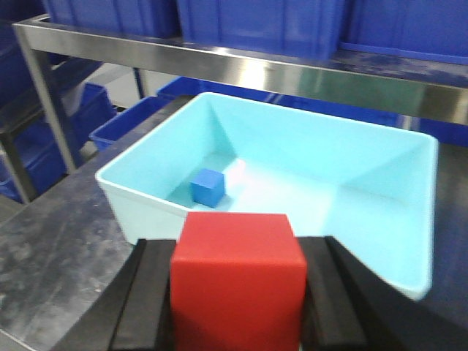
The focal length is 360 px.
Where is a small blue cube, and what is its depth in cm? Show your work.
Pixel: (208, 186)
Edges: (202, 204), (213, 170)
Size in the image = √((213 - 202)² + (204 - 170)²) = 36 px
Physical size ≈ 4.8 cm
Distance = focal length × physical size / size in the image = 360 × 4.8 / 36 = 48.0 cm
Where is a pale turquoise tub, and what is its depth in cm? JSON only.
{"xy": [395, 241], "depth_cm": 42.9}
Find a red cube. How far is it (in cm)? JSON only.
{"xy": [238, 281], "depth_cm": 8.9}
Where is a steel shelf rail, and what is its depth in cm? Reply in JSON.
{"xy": [292, 73], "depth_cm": 64.9}
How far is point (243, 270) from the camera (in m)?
0.088
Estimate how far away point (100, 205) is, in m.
0.494
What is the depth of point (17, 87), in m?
1.195
